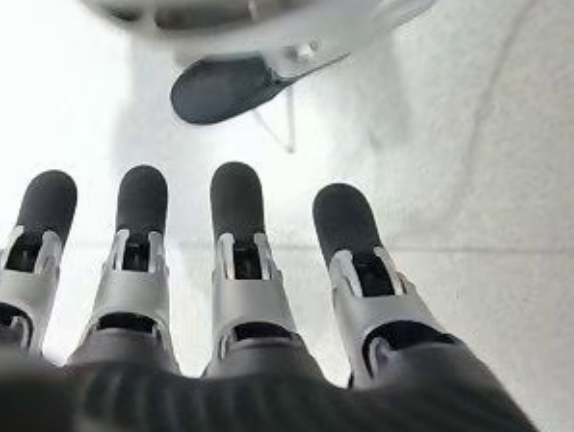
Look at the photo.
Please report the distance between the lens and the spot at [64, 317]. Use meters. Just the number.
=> 0.577
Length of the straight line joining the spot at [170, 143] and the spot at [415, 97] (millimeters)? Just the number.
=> 224
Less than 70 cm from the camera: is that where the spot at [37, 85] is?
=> yep
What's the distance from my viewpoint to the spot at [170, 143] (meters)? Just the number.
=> 0.553
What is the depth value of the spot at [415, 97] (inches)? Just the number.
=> 21.9
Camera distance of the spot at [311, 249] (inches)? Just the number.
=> 22.7
